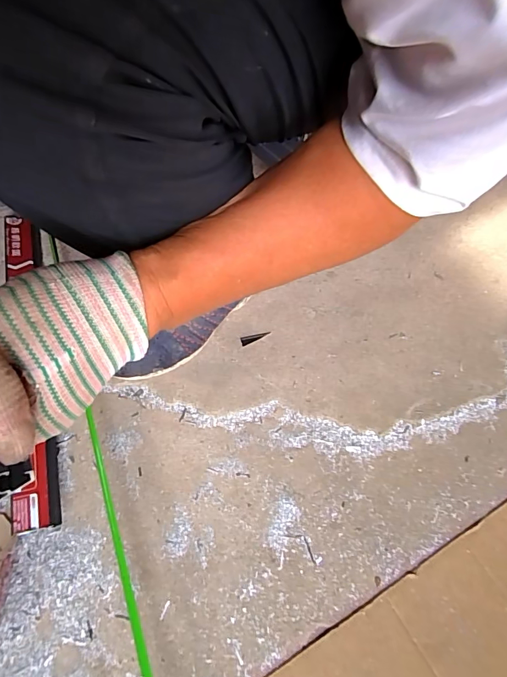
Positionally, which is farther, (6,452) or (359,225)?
(359,225)

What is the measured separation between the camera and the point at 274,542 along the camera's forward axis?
0.458 metres

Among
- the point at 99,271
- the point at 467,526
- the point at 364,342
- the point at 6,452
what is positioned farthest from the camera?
the point at 364,342

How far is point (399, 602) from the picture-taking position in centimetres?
42.7

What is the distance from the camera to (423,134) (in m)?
0.218

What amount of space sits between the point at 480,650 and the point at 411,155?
46.5cm

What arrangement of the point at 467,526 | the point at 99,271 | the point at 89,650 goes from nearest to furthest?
the point at 99,271, the point at 89,650, the point at 467,526

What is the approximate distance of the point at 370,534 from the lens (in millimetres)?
459

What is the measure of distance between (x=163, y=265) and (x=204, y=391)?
1.049 feet

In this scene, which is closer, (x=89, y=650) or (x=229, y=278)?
(x=229, y=278)

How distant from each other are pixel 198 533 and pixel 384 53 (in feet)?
1.539

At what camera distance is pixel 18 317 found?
0.184 metres

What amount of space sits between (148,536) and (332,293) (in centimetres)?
39.8

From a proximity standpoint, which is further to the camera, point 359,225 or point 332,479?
point 332,479

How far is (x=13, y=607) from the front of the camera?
0.438 meters

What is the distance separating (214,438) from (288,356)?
0.480 feet

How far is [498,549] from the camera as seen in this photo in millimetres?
445

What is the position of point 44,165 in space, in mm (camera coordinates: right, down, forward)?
(-90, -74, 175)

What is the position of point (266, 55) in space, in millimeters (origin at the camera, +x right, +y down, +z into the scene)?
(7, -147, 212)

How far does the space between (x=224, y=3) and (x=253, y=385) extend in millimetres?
415

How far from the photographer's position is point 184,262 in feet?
0.767

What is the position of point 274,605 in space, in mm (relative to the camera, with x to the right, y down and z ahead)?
(22, 283, 432)

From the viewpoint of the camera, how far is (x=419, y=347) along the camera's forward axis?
550mm
